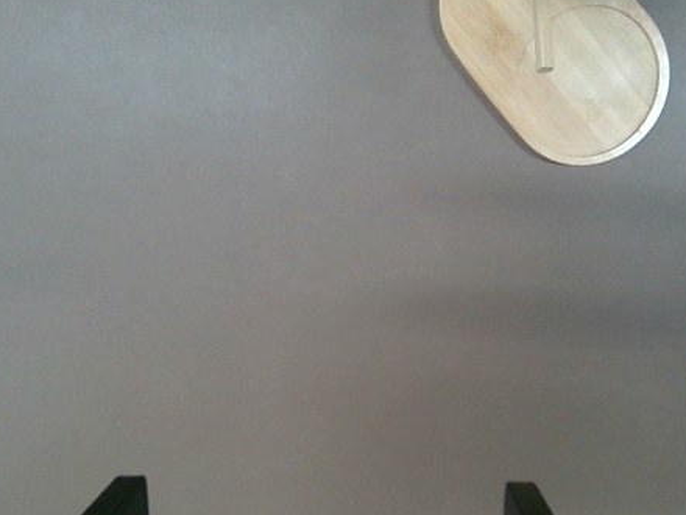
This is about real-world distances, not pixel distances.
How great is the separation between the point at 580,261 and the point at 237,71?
0.345 metres

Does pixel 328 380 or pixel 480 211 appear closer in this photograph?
pixel 480 211

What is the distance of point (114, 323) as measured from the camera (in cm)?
57.2

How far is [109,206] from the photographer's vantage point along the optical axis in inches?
21.55

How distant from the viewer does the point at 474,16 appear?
495mm

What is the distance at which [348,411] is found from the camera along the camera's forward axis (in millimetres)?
585

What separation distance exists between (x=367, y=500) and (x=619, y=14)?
503mm

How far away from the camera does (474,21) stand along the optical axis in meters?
0.495

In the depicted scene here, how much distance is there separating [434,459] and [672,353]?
0.827 ft

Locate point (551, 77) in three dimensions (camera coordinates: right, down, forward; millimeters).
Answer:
(174, -150, 503)

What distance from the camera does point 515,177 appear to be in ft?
1.735

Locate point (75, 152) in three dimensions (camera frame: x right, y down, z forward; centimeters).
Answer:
(-23.2, -9.1, 53.7)

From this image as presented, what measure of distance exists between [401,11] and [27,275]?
1.338 ft

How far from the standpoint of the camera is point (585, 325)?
55.7 cm

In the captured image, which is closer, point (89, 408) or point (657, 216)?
point (657, 216)

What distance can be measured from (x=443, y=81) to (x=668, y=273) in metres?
0.271

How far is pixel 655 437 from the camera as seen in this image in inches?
22.87

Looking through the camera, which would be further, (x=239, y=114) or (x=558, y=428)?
(x=558, y=428)

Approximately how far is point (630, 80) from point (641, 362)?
26.1cm

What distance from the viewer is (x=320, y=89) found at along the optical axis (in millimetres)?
519

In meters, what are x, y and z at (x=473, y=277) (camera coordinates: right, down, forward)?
(0.120, 0.018, 0.551)
